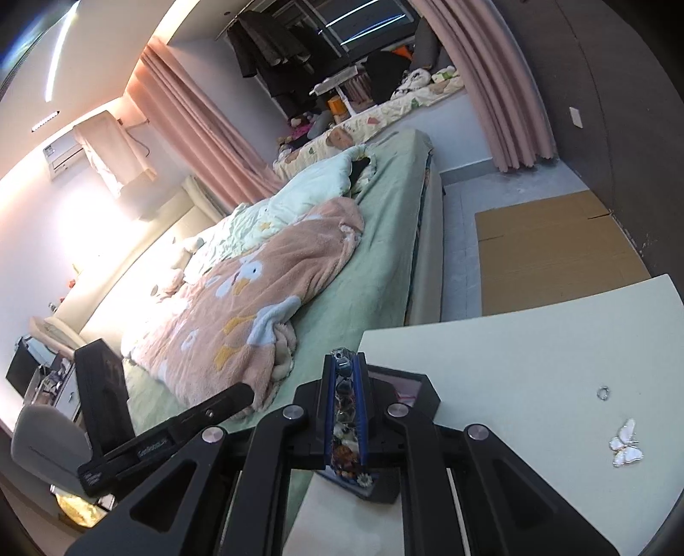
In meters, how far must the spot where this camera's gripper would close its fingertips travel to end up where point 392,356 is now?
0.20

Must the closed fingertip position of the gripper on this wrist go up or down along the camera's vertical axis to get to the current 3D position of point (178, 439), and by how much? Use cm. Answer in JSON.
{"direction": "down", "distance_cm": 4.6}

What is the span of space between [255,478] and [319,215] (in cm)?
63.4

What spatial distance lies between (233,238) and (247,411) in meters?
0.96

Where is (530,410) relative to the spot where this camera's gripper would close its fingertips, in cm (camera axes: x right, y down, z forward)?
(16.9, 6.9, 4.5)

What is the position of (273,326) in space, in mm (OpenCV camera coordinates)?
(-116, 55, 431)

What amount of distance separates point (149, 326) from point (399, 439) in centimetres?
157.5

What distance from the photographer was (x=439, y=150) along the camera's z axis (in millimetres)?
1400

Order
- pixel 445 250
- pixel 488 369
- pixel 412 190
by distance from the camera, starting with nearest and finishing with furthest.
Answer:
pixel 488 369
pixel 412 190
pixel 445 250

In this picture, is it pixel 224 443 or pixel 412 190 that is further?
pixel 412 190

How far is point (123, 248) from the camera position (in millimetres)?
1565

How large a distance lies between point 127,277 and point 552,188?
2857mm

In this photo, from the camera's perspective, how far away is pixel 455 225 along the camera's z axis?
120.6 cm

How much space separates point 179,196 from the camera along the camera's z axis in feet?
6.65

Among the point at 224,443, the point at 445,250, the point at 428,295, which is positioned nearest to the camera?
the point at 224,443

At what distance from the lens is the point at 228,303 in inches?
21.26

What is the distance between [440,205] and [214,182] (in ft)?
6.29

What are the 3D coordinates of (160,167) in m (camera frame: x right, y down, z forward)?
(-1.732, -1.206, 1.859)

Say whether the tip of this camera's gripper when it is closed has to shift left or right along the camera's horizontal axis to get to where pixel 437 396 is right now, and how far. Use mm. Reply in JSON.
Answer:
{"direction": "right", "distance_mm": 90}

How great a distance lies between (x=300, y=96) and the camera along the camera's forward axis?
5.595ft

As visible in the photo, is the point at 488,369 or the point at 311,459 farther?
the point at 488,369

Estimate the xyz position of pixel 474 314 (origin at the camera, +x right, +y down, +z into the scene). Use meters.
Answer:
(0.448, 0.070, 0.812)

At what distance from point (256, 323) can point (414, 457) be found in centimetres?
40.6

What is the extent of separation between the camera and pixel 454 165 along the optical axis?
1.44m

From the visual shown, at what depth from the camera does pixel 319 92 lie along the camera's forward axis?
1.41m

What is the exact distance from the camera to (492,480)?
4.5 centimetres

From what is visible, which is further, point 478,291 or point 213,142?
point 213,142
